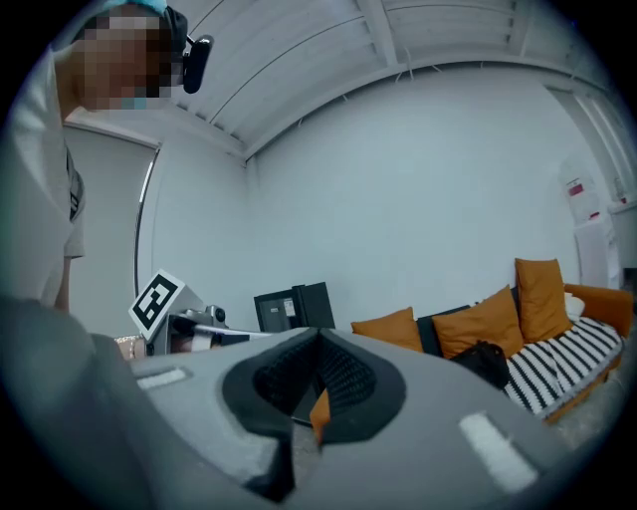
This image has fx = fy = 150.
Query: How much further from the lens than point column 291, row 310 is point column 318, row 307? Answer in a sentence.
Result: Subtracting the depth of point column 291, row 310 from that of point column 318, row 307 gives 0.152 m.
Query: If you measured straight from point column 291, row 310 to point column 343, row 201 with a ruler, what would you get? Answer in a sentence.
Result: From point column 291, row 310 to point column 343, row 201 it is 0.886 m.
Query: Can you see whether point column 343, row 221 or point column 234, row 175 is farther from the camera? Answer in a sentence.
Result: Given point column 343, row 221 and point column 234, row 175, the farther one from the lens is point column 234, row 175.
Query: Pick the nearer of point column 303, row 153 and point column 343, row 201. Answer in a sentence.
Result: Of point column 303, row 153 and point column 343, row 201, the lower depth value goes to point column 343, row 201.
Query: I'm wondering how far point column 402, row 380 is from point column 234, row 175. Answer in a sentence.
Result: The straight-line distance between point column 234, row 175 and point column 402, row 380 is 2.037 m.
